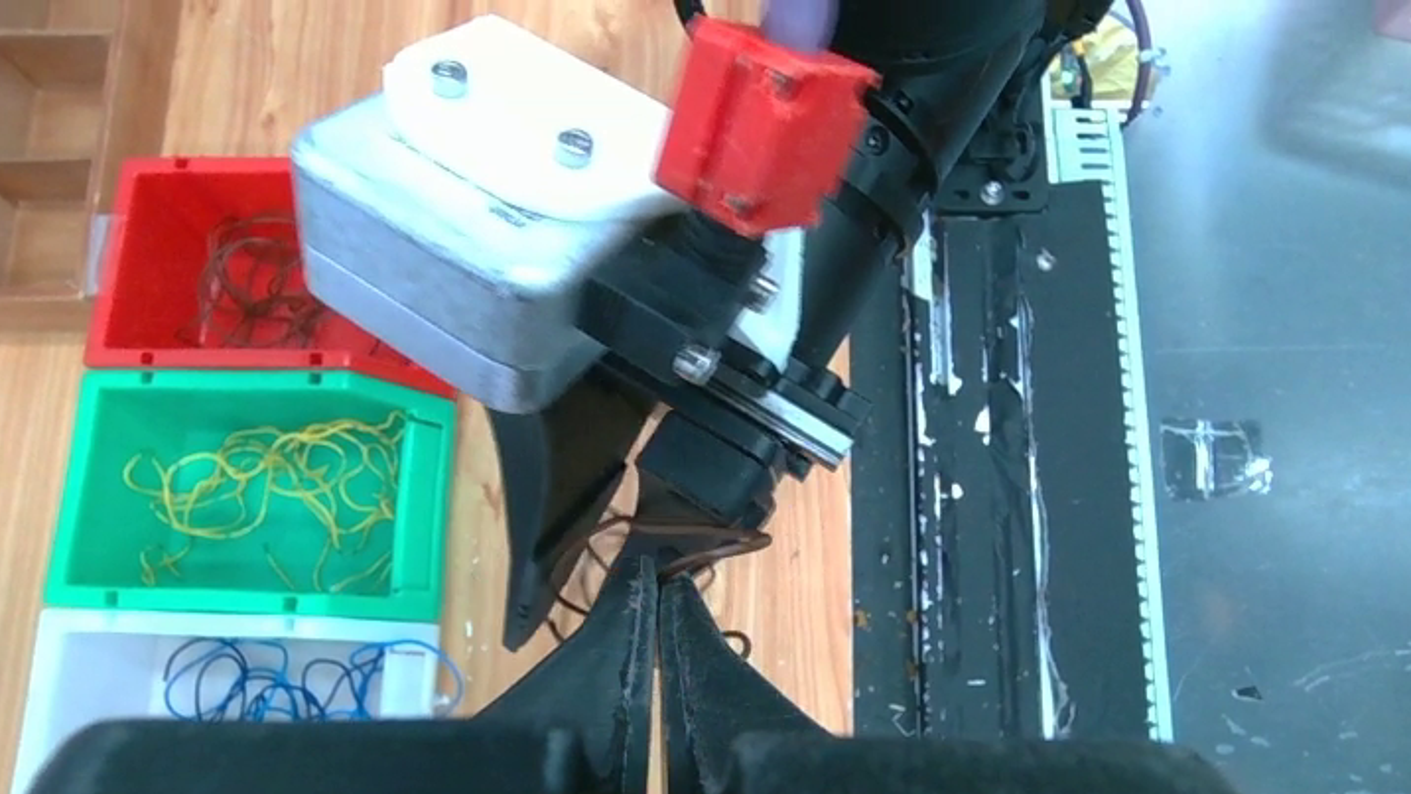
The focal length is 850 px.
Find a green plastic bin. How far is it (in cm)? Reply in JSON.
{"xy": [162, 414], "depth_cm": 46.0}
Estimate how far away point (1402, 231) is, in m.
0.496
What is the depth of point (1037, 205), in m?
0.505
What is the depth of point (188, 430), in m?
0.485
